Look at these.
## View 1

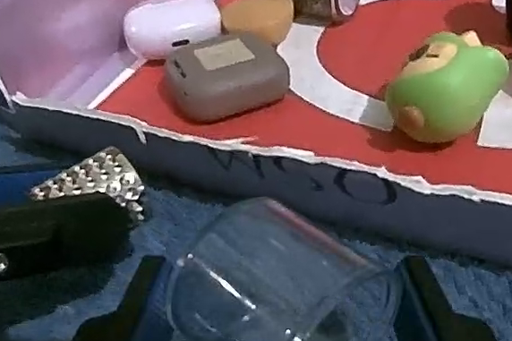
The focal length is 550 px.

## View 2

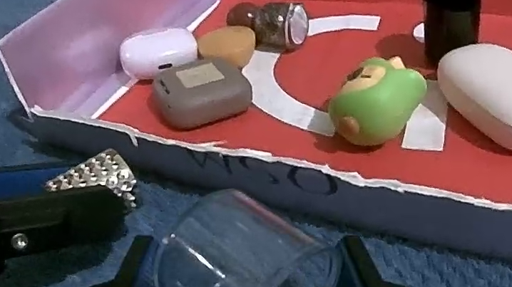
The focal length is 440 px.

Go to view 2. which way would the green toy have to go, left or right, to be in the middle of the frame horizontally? left
